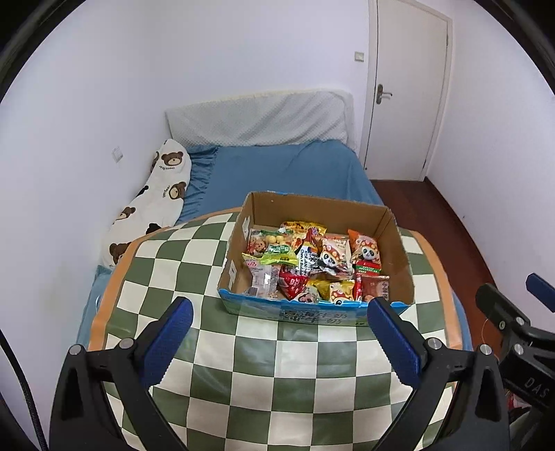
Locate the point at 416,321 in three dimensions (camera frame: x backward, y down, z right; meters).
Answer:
(-0.383, 0.198, 0.307)

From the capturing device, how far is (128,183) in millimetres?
1068

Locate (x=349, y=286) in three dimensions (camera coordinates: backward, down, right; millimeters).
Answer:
(-424, 109, 145)

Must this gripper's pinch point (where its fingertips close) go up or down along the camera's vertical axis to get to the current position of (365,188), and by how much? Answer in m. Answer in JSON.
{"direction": "up", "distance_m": 0.315}

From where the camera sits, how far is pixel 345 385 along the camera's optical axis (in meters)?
0.319

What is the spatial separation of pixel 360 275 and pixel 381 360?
0.191 meters

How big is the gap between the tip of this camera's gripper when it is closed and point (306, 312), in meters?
0.231

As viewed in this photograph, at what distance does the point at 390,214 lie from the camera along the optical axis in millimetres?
449

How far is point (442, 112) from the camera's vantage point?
1.464m

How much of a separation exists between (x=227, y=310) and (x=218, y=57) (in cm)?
176.1

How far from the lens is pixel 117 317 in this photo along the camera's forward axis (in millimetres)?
363

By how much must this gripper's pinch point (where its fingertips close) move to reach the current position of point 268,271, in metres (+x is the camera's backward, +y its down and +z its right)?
(-0.269, 0.035, -0.023)

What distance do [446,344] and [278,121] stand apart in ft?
5.754

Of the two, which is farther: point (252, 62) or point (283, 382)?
point (252, 62)

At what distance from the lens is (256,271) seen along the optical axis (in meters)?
0.395

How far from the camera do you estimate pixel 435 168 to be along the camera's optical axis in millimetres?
1869

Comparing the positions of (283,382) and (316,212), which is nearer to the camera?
(283,382)

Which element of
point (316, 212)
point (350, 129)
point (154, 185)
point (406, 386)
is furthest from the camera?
point (350, 129)

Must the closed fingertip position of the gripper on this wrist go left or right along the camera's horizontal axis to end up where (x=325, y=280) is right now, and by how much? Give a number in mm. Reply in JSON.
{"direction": "right", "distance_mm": 93}

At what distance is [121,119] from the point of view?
35.77 inches

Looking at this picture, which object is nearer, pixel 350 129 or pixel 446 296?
pixel 446 296

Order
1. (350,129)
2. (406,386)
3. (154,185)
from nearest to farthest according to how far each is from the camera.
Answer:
(406,386) → (154,185) → (350,129)

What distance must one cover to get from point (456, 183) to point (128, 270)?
253.9 centimetres

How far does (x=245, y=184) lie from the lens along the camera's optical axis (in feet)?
4.294

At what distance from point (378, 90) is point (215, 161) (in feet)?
5.095

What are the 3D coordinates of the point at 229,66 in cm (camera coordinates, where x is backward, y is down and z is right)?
(-124.0, -132.3, -40.8)

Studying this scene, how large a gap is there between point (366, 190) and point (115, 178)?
1.522 m
